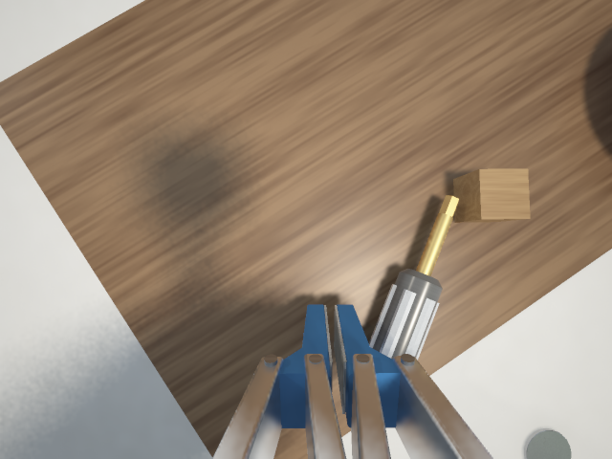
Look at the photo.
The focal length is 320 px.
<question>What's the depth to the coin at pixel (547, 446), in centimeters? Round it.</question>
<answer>17 centimeters</answer>
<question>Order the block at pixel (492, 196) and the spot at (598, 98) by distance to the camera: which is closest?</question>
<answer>The block at pixel (492, 196)</answer>
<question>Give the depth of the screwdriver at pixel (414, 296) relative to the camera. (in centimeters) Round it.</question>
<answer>14 centimeters</answer>
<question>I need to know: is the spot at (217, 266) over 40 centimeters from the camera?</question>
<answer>No</answer>
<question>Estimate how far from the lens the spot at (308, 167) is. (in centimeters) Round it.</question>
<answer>17 centimeters</answer>
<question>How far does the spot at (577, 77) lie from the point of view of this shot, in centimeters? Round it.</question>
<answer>18 centimeters</answer>
